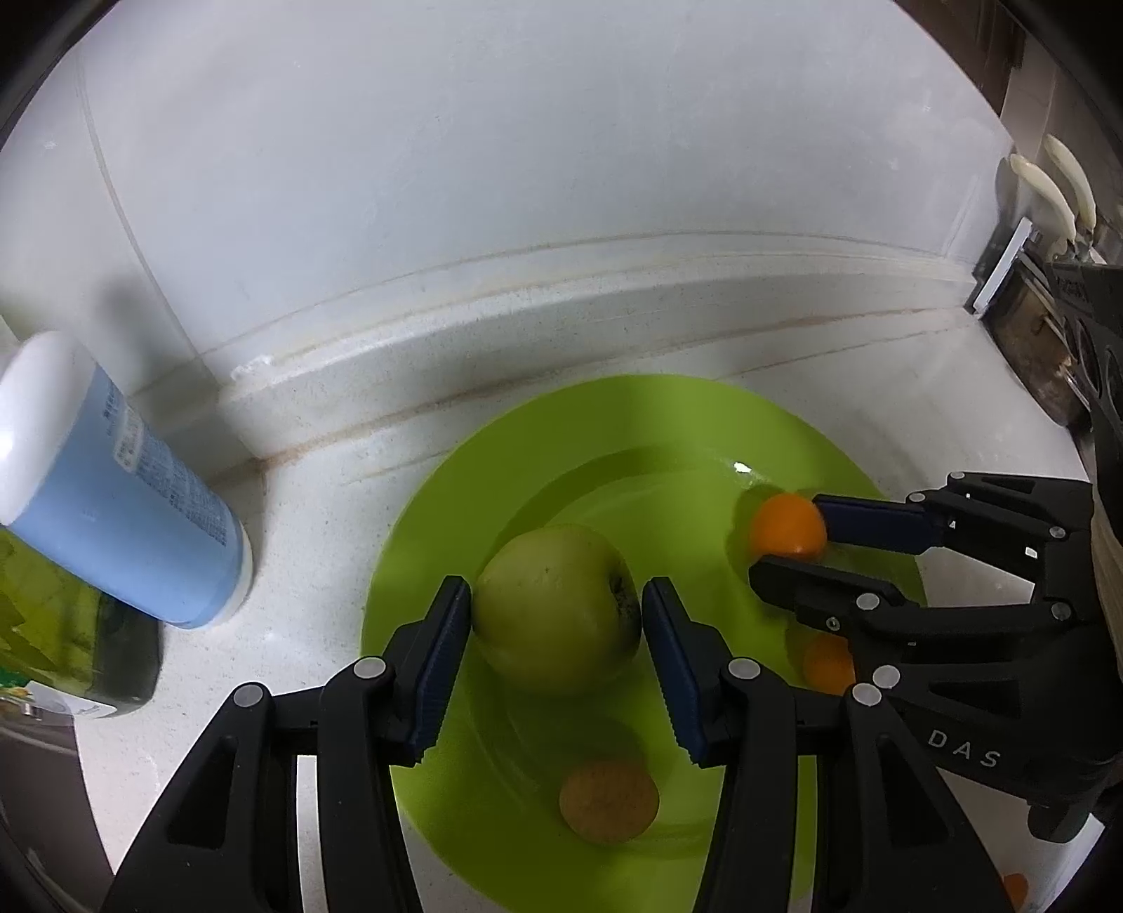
Operator: In the image, should the brown kiwi near (609, 801) move up or down to reach the lime green plate near (457, 506)?
Robot: up
Operator: To head to the green apple near (555, 608), should the brown kiwi near (609, 801) move down or up in the image?
Robot: up
Operator: With the gripper fingers opening to 90 millimeters, is the green apple near (555, 608) too wide to fit between them? True or false?
Robot: false
Operator: relative to the camera, is the lime green plate near (457, 506) farther or closer than the green apple near (555, 608)?
Robot: farther
Operator: Would getting the brown kiwi near (609, 801) to the lime green plate near (457, 506) involve moving it closer to the camera or farther from the camera?
Robot: farther
